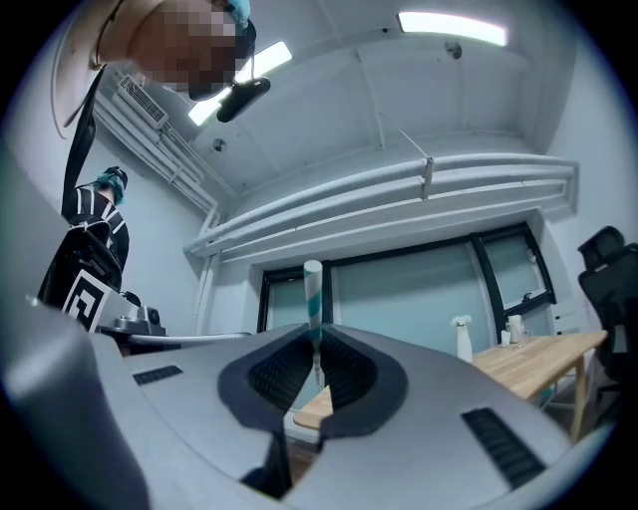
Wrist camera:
closer one (the spot at pixel (429, 309), the spot at pixel (246, 205)):
The spot at pixel (429, 309).
closer one (the spot at pixel (367, 247), the spot at pixel (230, 153)):
The spot at pixel (367, 247).
closer one (the spot at pixel (366, 190), the spot at pixel (201, 213)):
The spot at pixel (366, 190).
the spot at pixel (261, 166) range from camera:
2.04m.
Euclidean the spot at pixel (366, 190)–the spot at pixel (429, 309):
1.18m.
